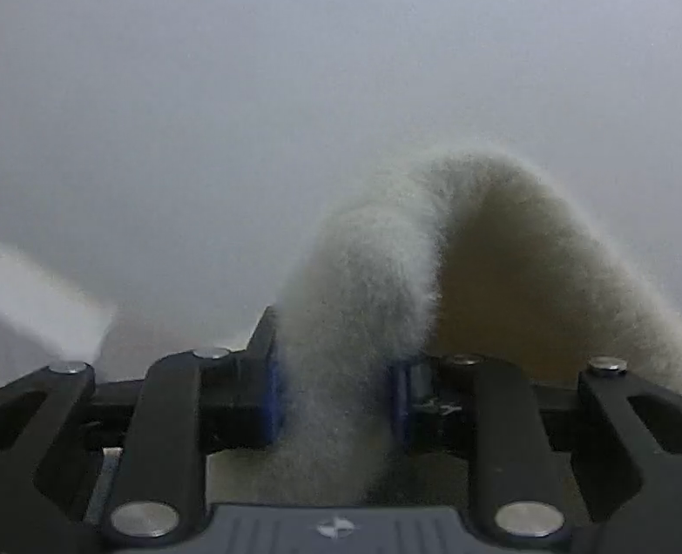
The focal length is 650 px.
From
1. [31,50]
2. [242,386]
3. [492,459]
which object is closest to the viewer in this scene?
[492,459]

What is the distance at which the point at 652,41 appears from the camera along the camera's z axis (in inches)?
51.39

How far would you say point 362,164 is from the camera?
137.5 centimetres

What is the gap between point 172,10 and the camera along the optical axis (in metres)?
1.286

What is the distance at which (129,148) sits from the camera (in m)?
1.357

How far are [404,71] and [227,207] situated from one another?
0.482m

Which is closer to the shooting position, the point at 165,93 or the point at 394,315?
the point at 394,315

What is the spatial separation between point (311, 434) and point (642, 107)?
1.478 metres

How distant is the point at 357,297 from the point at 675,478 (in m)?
0.063

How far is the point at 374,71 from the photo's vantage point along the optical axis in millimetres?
1325

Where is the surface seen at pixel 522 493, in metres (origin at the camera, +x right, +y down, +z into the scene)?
(0.020, 0.025, 0.069)

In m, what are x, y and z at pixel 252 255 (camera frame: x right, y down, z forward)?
(-0.195, -0.046, 1.416)

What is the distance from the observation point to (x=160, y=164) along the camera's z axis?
4.482ft

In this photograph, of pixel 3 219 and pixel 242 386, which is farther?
pixel 3 219

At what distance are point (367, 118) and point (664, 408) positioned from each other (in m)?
1.310

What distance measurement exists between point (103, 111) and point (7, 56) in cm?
28.9

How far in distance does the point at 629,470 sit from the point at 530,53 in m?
1.396

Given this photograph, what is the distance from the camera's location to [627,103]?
1345mm

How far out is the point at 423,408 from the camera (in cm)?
10.6

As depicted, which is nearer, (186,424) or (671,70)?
(186,424)

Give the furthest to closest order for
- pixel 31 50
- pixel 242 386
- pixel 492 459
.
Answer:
pixel 31 50
pixel 242 386
pixel 492 459

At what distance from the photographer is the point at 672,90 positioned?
133.5cm

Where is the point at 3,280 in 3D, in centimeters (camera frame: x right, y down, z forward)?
(-43.5, 1.6, 75.8)
